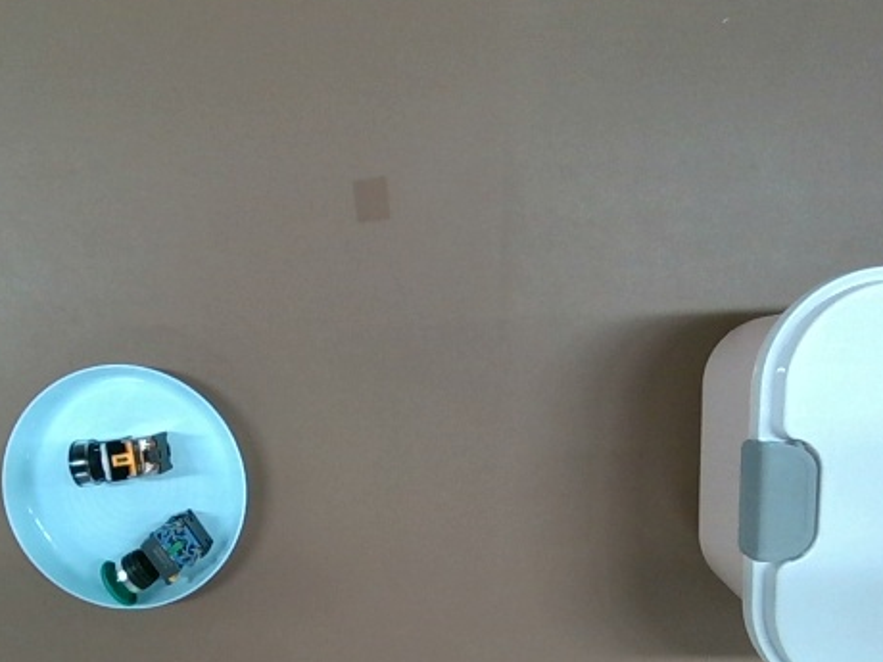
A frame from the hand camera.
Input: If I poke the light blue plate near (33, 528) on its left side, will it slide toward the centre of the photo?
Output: yes
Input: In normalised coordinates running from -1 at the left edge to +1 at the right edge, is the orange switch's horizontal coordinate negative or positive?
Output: negative
